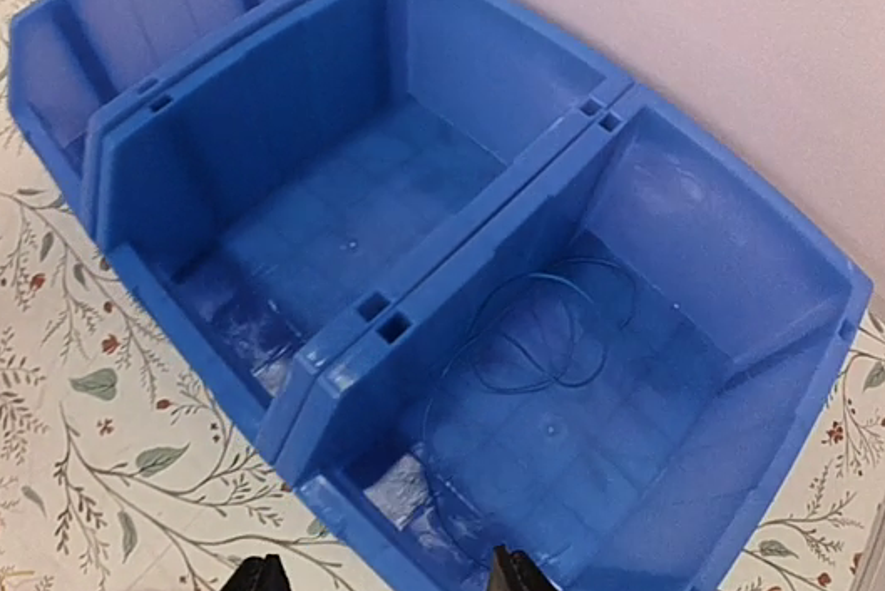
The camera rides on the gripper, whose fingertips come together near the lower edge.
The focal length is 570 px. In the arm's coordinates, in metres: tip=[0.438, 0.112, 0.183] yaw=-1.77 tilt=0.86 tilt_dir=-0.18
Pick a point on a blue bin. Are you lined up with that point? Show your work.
Blue bin: at (634, 476)
Going straight down, the gripper lands at: (392, 552)
Error right in the picture ≈ 0.127 m
Error up in the picture ≈ 0.027 m
Picture right, in the arm's axes = (cos(yaw), sin(yaw)) = (cos(-1.77), sin(-1.77)) = (-0.198, -0.980)
Picture up, in the arm's axes = (-sin(yaw), cos(yaw)) = (0.980, -0.198)
Move = error right × picture right + error up × picture up = 0.127 × (-0.198, -0.980) + 0.027 × (0.980, -0.198) = (0.001, -0.130) m
Target = tip + move = (0.438, 0.112) + (0.001, -0.130) = (0.439, -0.018) m
Distance to move = √(0.001² + (-0.130)²) = 0.130 m
Lined up (within 0.02 m)? 0.130 ≥ 0.02, so no
